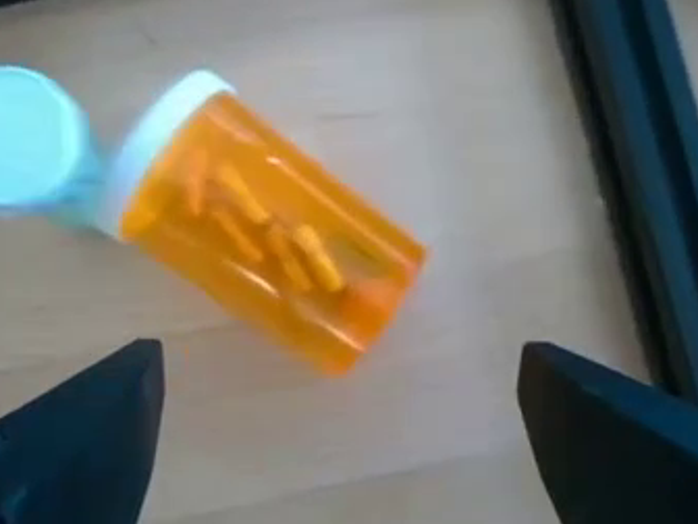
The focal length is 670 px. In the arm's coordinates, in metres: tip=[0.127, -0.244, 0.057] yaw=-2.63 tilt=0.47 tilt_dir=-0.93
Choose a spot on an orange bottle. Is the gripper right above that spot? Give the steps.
Orange bottle: pixel (256, 248)
Where the gripper would land: (343, 349)
Gap right in the image: about -0.022 m
Gap up in the image: about 0.025 m
Image right, in the arm's axes = (cos(yaw), sin(yaw)) = (cos(-2.63), sin(-2.63)) = (-0.872, -0.490)
Image up, in the arm's axes = (-sin(yaw), cos(yaw)) = (0.490, -0.872)
Move = gap right * image right + gap up * image up = -0.022 * (-0.872, -0.490) + 0.025 * (0.490, -0.872) = (0.031, -0.011) m
Target = tip + move = (0.127, -0.244) + (0.031, -0.011) = (0.158, -0.255) m
Length of the move = sqrt(0.031^2 + (-0.011)^2) = 0.033 m
Lined up (within 0.02 m)? 0.033 >= 0.02, so no
